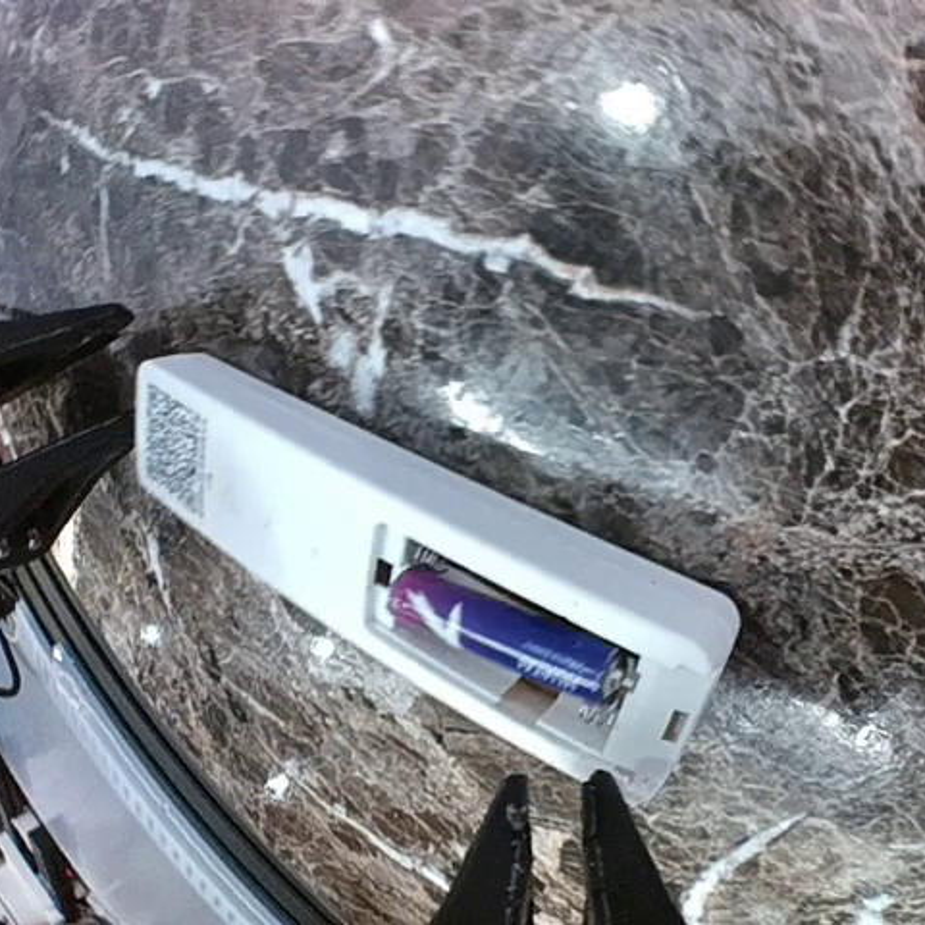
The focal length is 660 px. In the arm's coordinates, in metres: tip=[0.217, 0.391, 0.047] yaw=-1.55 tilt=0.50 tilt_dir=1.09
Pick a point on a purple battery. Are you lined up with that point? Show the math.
Purple battery: at (565, 660)
Going straight down, the gripper lands at: (584, 762)
Gap right in the image ≈ -0.002 m
Gap up in the image ≈ 0.022 m
Image right, in the arm's axes = (cos(yaw), sin(yaw)) = (cos(-1.55), sin(-1.55)) = (0.021, -1.000)
Image up, in the arm's axes = (-sin(yaw), cos(yaw)) = (1.000, 0.021)
Move = gap right * image right + gap up * image up = -0.002 * (0.021, -1.000) + 0.022 * (1.000, 0.021) = (0.022, 0.002) m
Target = tip + move = (0.217, 0.391) + (0.022, 0.002) = (0.239, 0.393) m
Distance to move = sqrt(0.022^2 + 0.002^2) = 0.022 m
Lined up (within 0.02 m)? 0.022 >= 0.02, so no
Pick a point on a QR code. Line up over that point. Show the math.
QR code: at (176, 428)
Going straight down, the gripper lands at: (584, 762)
Gap right in the image ≈ -0.102 m
Gap up in the image ≈ 0.051 m
Image right, in the arm's axes = (cos(yaw), sin(yaw)) = (cos(-1.55), sin(-1.55)) = (0.021, -1.000)
Image up, in the arm's axes = (-sin(yaw), cos(yaw)) = (1.000, 0.021)
Move = gap right * image right + gap up * image up = -0.102 * (0.021, -1.000) + 0.051 * (1.000, 0.021) = (0.049, 0.103) m
Target = tip + move = (0.217, 0.391) + (0.049, 0.103) = (0.266, 0.494) m
Distance to move = sqrt(0.049^2 + 0.103^2) = 0.114 m
Lined up already (within 0.02 m)? 0.114 >= 0.02, so no
